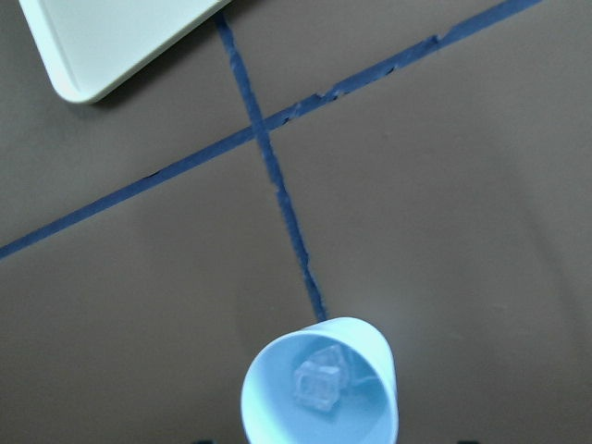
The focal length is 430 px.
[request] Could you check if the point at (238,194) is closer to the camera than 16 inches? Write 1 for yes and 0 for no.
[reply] 1
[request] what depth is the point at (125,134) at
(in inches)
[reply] 13.4
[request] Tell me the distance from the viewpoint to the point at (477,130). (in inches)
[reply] 10.2
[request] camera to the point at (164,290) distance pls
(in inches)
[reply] 13.0
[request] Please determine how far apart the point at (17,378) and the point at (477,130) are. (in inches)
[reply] 16.7
